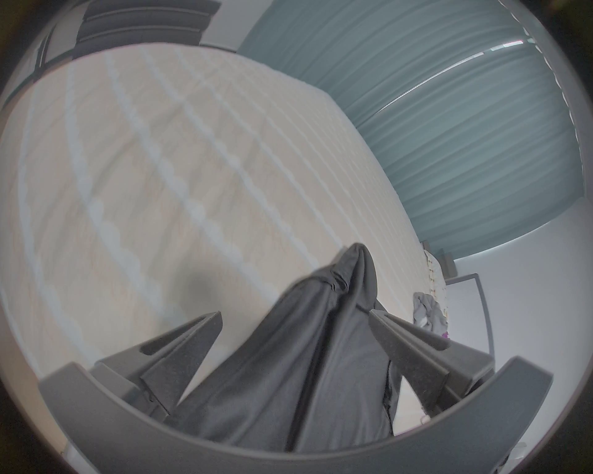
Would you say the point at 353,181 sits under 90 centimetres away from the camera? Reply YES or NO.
YES
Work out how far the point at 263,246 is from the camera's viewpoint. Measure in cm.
17.6 centimetres
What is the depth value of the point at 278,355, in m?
0.139 metres
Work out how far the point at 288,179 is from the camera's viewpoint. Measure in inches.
9.5 inches
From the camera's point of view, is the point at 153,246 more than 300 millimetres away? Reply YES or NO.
NO
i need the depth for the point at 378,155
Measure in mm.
1218 millimetres
